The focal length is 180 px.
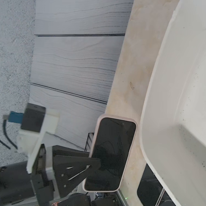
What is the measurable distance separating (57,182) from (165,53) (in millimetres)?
249

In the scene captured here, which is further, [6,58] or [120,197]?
[6,58]

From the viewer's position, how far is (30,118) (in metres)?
0.30

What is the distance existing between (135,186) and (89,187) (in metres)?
0.15

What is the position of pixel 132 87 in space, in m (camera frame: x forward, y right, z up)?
(0.503, 0.083, 0.038)

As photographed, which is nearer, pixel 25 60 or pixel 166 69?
pixel 166 69

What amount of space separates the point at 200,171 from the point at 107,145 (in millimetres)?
165

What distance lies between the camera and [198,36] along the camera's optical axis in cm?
27.2

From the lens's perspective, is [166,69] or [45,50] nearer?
[166,69]

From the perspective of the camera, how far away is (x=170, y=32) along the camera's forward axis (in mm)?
267

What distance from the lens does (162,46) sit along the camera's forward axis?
10.87 inches

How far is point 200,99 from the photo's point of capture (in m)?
0.28

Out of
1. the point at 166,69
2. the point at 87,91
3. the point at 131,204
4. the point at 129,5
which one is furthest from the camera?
the point at 87,91

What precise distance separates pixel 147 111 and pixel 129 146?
0.07 metres

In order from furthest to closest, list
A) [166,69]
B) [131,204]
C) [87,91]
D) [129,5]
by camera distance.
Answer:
[87,91] > [129,5] > [131,204] > [166,69]

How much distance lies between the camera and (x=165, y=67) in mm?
287

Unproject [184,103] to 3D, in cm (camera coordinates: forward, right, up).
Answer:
(31.0, 14.8, -0.1)

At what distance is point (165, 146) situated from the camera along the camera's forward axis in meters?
0.30

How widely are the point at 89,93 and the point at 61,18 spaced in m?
0.22

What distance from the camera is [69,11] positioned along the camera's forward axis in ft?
1.85

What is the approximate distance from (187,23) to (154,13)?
19.8 centimetres

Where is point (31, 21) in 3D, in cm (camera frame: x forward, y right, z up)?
(56.3, -17.2, 19.3)

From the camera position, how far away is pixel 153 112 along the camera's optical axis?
310 millimetres
